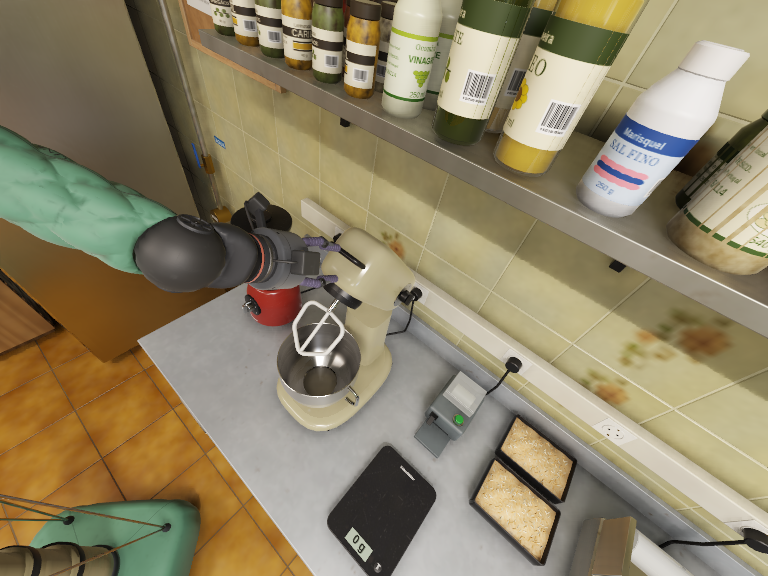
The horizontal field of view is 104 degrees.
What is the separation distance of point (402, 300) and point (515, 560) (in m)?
0.640

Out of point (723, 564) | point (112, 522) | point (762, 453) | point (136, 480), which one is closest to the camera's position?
point (762, 453)

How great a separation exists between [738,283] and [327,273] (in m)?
0.523

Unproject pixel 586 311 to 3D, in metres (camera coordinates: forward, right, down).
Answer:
(0.630, 0.424, 0.049)

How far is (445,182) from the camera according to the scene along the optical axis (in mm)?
693

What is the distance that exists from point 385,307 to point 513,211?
346 millimetres

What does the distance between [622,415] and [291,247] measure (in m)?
0.804

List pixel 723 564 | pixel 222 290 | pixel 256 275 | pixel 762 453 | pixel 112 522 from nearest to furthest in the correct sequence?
pixel 256 275
pixel 762 453
pixel 723 564
pixel 112 522
pixel 222 290

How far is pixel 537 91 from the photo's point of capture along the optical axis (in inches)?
11.27

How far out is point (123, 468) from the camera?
1391 mm

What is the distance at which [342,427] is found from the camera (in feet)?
2.661

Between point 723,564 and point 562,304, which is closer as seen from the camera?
point 562,304

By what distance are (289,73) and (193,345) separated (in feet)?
2.590

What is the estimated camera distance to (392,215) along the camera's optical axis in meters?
0.852

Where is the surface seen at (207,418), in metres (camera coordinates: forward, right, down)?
(0.774, -0.454, 0.336)

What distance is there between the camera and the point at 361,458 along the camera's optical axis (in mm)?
769

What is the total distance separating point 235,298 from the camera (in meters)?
1.034

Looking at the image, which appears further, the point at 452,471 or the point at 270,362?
the point at 270,362

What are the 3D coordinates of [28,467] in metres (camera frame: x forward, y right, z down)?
(1.341, -1.585, 0.800)

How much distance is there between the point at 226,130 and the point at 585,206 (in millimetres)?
1344

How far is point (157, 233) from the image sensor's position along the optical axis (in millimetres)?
273

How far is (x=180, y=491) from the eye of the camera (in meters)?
1.369

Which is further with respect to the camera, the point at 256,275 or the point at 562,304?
the point at 562,304
